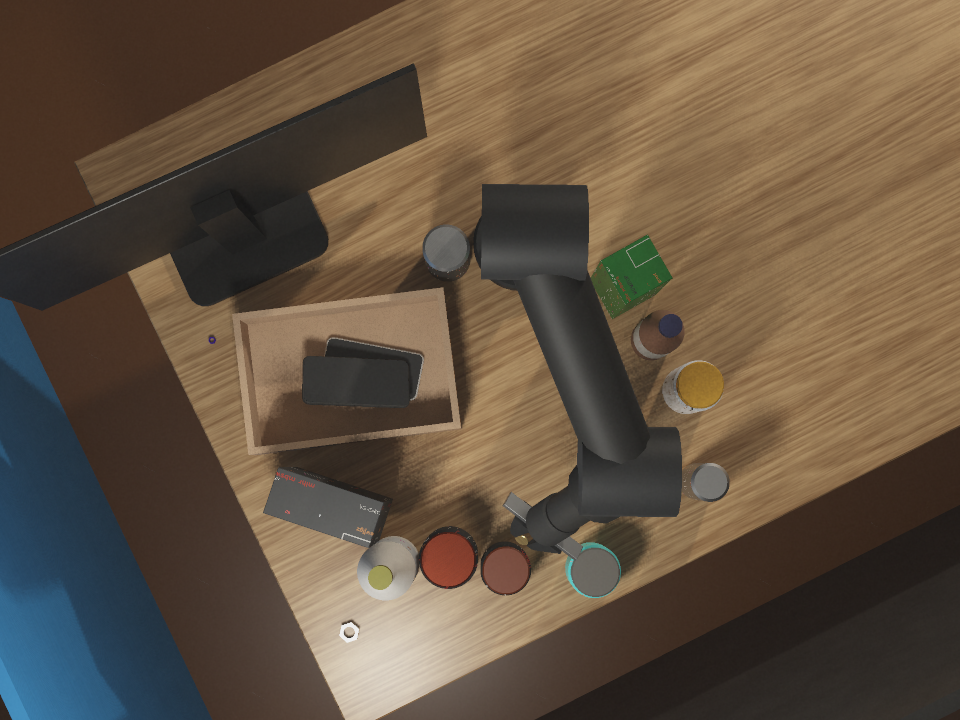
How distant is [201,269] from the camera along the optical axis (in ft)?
7.21

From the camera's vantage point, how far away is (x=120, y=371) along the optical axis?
2.86 meters

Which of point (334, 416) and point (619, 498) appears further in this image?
point (334, 416)

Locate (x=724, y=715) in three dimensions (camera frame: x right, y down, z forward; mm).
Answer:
(345, 501, 2128)

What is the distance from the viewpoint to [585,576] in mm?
2079

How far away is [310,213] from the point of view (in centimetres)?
220.4

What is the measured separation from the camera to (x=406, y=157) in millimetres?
2220

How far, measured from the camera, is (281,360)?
2.20 metres

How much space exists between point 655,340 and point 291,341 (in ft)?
1.76

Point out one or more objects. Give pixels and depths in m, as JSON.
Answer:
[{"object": "phone", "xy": [355, 382], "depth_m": 2.152}]

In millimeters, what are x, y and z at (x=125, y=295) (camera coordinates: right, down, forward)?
(-673, -123, 2868)

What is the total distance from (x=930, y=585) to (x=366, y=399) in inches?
35.67

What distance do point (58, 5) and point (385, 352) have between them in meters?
1.19

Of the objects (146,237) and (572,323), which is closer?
(572,323)

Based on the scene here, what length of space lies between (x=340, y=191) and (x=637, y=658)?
1.12 m

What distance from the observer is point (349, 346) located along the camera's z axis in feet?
7.18

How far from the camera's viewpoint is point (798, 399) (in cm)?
219.5

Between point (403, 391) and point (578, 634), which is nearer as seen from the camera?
point (403, 391)
